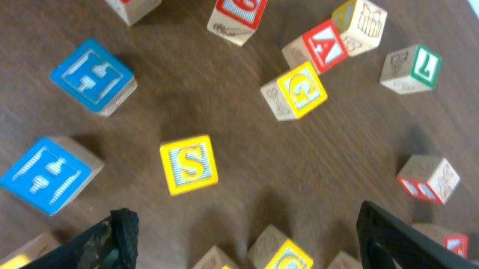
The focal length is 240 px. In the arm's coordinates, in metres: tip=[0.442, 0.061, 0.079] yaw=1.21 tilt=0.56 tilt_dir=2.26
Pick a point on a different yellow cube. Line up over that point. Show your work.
Different yellow cube: at (187, 153)
Spot straight below the gripper: (202, 182)
Offset right in the picture ≈ -0.014 m
Offset up in the picture ≈ 0.023 m
Picture right, in the arm's axes = (cos(yaw), sin(yaw)) = (cos(1.21), sin(1.21)) = (0.353, 0.936)
Picture up, in the arm's axes = (-sin(yaw), cos(yaw)) = (-0.936, 0.353)
Move = offset right × picture right + offset up × picture up = -0.014 × (0.353, 0.936) + 0.023 × (-0.936, 0.353) = (-0.026, -0.005) m
Goal = tip + move = (0.442, 0.061) + (-0.026, -0.005) = (0.416, 0.056) m
Length of the move = √((-0.026)² + (-0.005)²) = 0.026 m
Already lined up (within 0.02 m)? 0.026 ≥ 0.02, so no
